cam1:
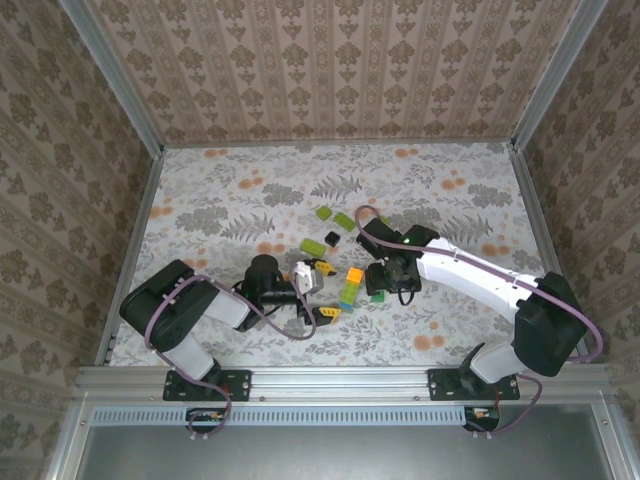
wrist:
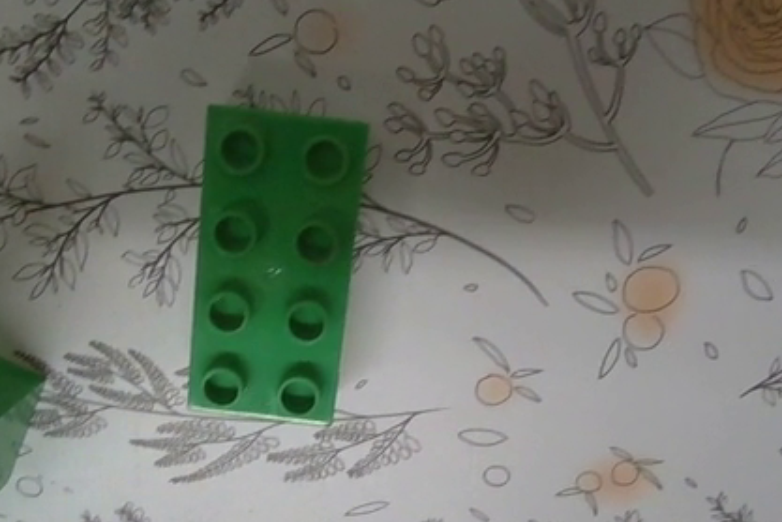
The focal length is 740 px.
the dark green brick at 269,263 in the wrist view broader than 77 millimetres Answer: no
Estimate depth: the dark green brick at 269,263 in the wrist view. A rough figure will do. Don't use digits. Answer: one hundred forty-eight millimetres
